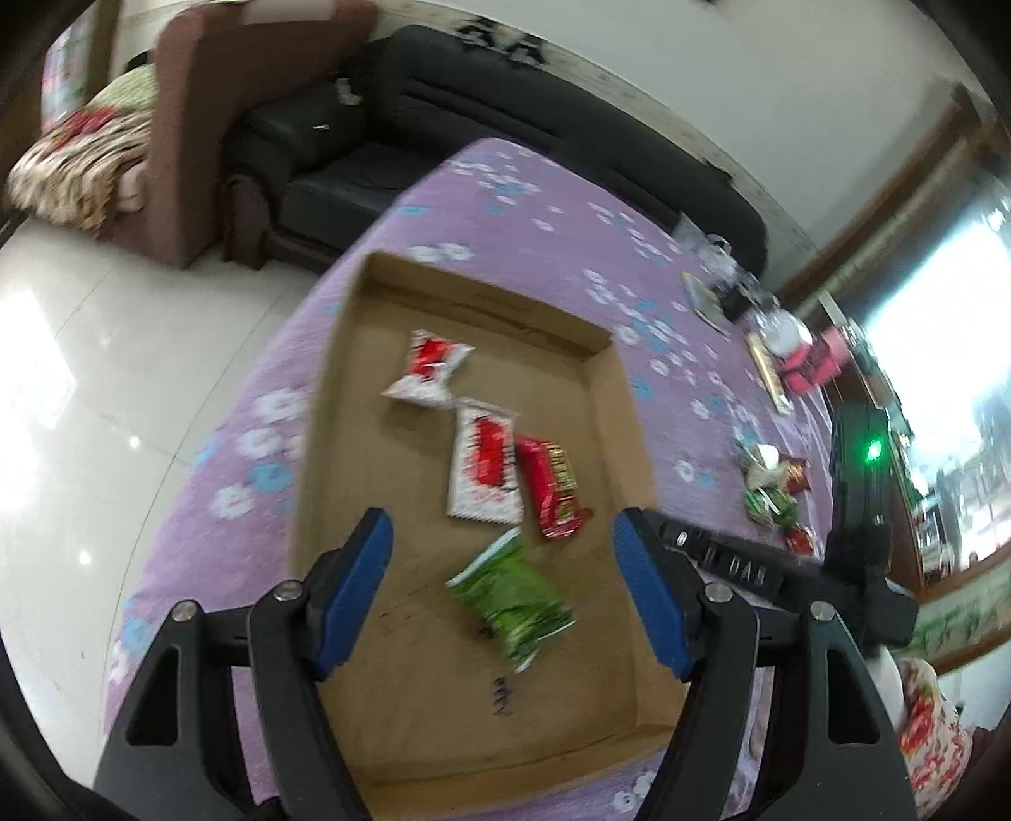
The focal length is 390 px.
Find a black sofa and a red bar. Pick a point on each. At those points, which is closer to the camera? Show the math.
Black sofa: pixel (405, 133), depth ≈ 107.4 cm
Red bar: pixel (553, 490), depth ≈ 22.3 cm
Comparison: 22.3 < 107.4
Answer: red bar
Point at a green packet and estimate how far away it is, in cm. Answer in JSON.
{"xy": [512, 594], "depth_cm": 17.4}
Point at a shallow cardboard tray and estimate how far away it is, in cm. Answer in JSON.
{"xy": [623, 411], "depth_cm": 27.4}
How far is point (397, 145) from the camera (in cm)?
110.8
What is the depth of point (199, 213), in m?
0.81
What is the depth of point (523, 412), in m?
0.26
